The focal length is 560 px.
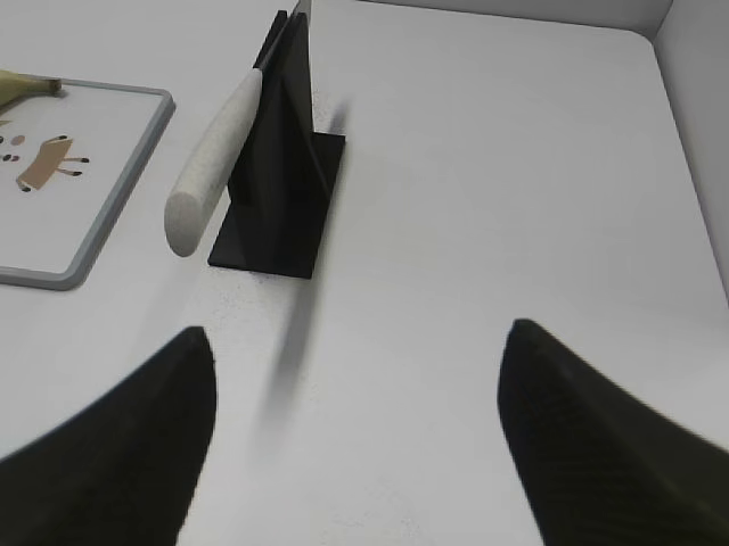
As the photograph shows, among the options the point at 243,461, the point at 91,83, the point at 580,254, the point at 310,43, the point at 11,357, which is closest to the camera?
the point at 243,461

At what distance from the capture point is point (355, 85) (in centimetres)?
55.2

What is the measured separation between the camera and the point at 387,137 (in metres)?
0.510

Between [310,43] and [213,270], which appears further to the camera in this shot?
[310,43]

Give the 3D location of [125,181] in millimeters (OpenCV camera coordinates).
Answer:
(-196, -58, 457)

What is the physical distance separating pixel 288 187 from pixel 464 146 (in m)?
0.173

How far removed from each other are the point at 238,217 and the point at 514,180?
0.244 metres

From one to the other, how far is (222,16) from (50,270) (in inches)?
13.66

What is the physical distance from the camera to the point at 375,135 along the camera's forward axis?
0.510m

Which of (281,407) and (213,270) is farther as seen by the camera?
(213,270)

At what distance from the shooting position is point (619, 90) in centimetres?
56.1

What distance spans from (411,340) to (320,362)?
64mm

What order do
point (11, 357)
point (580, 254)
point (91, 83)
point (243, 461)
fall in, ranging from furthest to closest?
1. point (91, 83)
2. point (580, 254)
3. point (11, 357)
4. point (243, 461)

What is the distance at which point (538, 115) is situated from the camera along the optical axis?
53.5cm

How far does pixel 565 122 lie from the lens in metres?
0.529

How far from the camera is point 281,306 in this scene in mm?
399

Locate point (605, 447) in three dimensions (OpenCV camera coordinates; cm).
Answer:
(3.3, 2.7, 7.8)

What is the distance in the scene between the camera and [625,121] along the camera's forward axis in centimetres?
53.4

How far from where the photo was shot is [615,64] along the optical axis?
1.924ft

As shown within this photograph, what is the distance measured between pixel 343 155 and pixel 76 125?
235mm

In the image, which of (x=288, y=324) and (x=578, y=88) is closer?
(x=288, y=324)

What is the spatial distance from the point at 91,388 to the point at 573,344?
0.320m

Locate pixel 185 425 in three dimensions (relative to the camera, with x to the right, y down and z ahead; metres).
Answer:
(-0.032, 0.030, 0.098)
